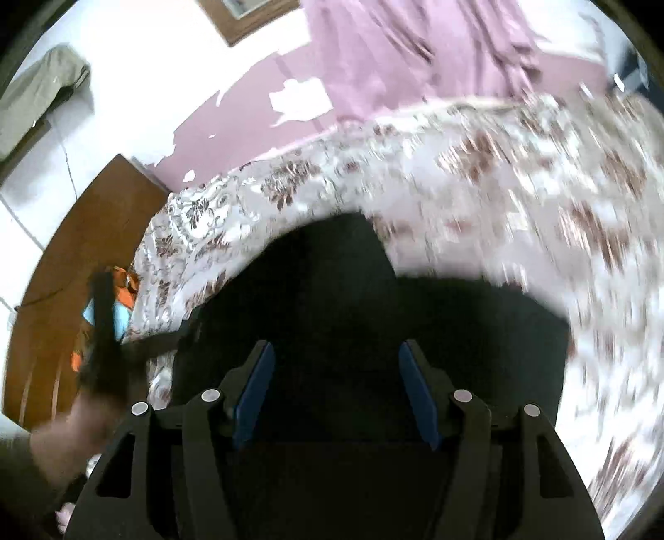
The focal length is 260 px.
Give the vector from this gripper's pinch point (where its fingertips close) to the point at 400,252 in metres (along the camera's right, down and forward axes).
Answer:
(0.092, -0.075, 0.216)

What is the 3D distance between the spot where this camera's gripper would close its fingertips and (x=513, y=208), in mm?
326

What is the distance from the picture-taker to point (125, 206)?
3.050 ft

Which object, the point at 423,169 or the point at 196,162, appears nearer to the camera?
the point at 423,169

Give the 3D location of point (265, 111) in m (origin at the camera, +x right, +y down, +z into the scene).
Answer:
(-0.254, -0.630, 0.773)

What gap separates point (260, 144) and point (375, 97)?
505 millimetres

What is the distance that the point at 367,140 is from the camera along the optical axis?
53.6cm

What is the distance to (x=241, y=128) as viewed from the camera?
2.773 feet

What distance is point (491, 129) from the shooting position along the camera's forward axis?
417mm

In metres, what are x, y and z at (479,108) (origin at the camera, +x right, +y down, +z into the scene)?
(0.386, -0.455, 0.475)

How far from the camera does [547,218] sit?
0.968 ft

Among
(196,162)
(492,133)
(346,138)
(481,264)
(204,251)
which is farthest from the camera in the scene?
(196,162)

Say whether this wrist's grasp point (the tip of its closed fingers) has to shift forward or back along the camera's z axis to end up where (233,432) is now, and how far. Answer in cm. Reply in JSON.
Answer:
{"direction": "back", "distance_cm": 6.8}

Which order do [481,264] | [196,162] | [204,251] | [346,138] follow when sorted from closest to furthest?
[481,264]
[346,138]
[204,251]
[196,162]

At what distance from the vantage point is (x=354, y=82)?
610 mm

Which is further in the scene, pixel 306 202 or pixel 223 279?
pixel 306 202

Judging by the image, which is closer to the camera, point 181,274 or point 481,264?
point 481,264

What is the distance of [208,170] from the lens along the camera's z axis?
1.059 m

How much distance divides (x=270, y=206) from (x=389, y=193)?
318 millimetres

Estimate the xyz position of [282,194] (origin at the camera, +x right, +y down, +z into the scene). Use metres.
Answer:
(-0.131, -0.219, 0.618)

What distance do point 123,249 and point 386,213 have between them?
121.0 centimetres

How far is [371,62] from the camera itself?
528 millimetres

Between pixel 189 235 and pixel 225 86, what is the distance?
23.41 inches

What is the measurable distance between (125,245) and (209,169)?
22.26 inches

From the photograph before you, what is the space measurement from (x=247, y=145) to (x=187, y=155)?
0.366 m

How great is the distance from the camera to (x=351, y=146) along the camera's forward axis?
1.786 feet

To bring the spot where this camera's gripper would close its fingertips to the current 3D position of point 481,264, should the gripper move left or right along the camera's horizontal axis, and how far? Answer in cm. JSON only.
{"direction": "right", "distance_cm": 16.6}
